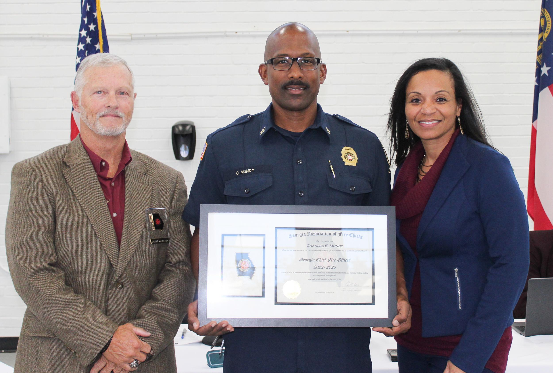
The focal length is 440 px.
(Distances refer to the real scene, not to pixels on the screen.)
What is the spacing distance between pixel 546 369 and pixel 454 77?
1403 mm

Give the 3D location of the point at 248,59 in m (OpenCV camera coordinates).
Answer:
(-0.26, -1.17, 4.06)

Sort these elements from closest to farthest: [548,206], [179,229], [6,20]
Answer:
[179,229], [548,206], [6,20]

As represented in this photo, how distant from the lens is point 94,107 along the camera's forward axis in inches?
69.7

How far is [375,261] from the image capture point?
5.41ft

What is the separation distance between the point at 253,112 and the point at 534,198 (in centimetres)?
240

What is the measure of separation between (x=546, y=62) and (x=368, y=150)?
2.24 m

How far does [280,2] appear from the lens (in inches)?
159

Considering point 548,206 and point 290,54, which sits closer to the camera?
point 290,54

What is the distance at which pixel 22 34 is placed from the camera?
395 cm

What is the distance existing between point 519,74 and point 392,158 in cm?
252

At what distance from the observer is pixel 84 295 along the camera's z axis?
167cm

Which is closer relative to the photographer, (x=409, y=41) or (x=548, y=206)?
(x=548, y=206)

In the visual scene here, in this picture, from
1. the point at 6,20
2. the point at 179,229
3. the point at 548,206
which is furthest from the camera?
the point at 6,20

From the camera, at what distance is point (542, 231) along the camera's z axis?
3189 mm

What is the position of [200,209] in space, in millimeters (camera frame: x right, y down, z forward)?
(-276, 84, 1611)

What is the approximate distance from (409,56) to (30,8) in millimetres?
3466

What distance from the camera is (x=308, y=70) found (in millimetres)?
1781

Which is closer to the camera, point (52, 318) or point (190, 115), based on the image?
point (52, 318)

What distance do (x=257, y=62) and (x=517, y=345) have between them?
119 inches

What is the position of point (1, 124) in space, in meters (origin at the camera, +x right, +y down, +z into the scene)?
(-2.45, -0.55, 3.94)

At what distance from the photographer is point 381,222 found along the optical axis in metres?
1.64

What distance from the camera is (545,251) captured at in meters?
3.14
